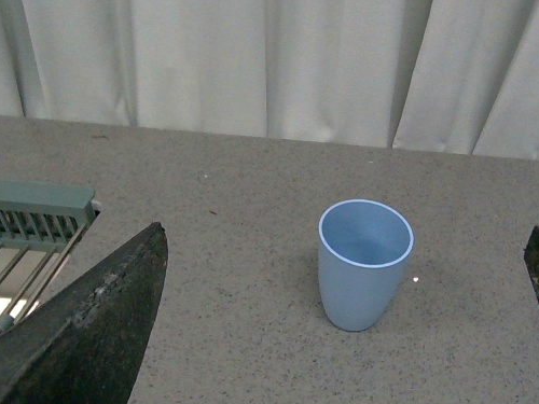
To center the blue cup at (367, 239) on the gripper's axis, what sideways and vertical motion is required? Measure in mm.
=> You'd move 52 mm right and 201 mm down.
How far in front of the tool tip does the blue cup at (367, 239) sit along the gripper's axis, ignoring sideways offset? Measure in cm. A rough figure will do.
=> Approx. 24 cm.
